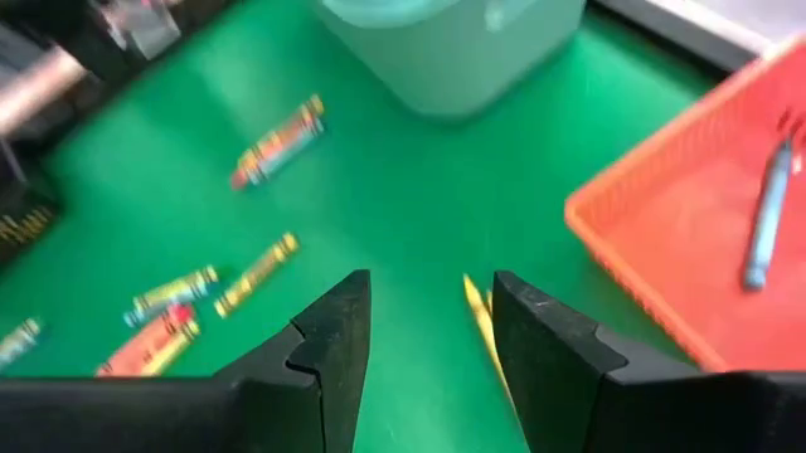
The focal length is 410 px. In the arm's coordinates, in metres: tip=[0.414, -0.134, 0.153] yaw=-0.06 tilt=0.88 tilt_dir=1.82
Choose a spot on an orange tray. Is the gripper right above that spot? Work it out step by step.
Orange tray: at (661, 215)
Where the gripper would land: (506, 364)
Offset right in the image ~ 0.097 m
Offset up in the image ~ 0.077 m
Image right, in the arm's axes = (cos(yaw), sin(yaw)) = (cos(-0.06), sin(-0.06)) = (0.998, -0.060)
Image up, in the arm's axes = (-sin(yaw), cos(yaw)) = (0.060, 0.998)
Move = offset right * image right + offset up * image up = 0.097 * (0.998, -0.060) + 0.077 * (0.060, 0.998) = (0.101, 0.071) m
New position = tip + move = (0.414, -0.134) + (0.101, 0.071) = (0.515, -0.063) m
Distance to move = sqrt(0.101**2 + 0.071**2) = 0.123 m
Lined up (within 0.02 m)? 0.123 >= 0.02, so no
